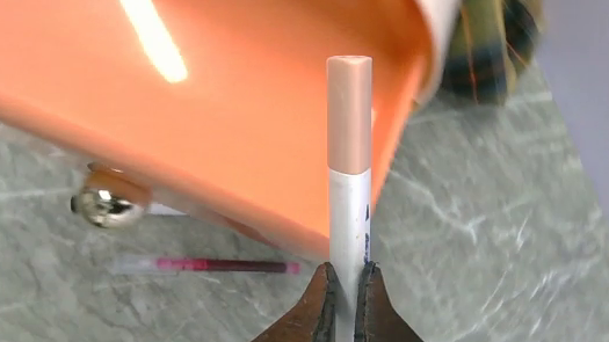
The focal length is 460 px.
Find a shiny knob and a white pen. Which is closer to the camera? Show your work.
Shiny knob: at (110, 202), depth: about 15.7 cm
White pen: at (348, 72), depth: about 11.8 cm
Comparison: 11.8 < 15.7
Closer to the camera: white pen
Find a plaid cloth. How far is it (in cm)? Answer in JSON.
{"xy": [498, 28], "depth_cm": 41.3}
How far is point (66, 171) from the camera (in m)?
0.324
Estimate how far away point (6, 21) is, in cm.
16.7
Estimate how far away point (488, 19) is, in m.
0.401
